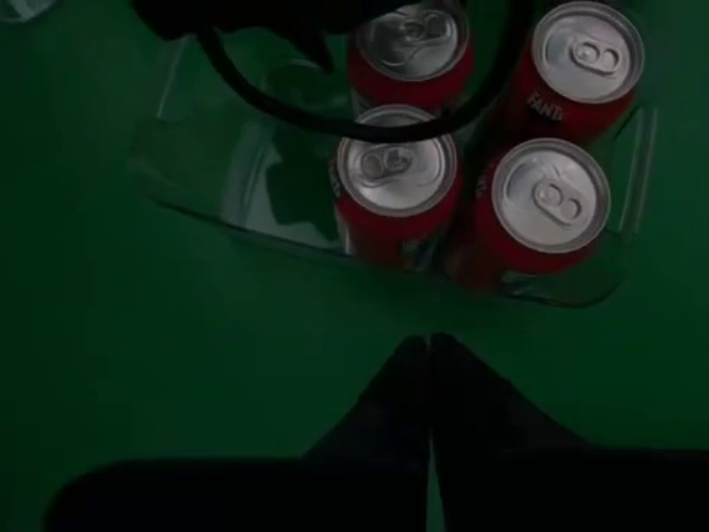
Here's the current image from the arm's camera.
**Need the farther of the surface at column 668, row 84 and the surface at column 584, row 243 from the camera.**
The surface at column 668, row 84 is the farther one.

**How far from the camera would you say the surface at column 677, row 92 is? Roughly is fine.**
Estimated at 35 cm.

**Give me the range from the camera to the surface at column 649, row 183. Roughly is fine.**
34 cm from the camera.

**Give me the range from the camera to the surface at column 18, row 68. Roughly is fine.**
Estimated at 38 cm.

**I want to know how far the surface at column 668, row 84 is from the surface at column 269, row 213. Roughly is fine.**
Just about 32 cm.

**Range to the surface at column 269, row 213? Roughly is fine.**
Maybe 35 cm.

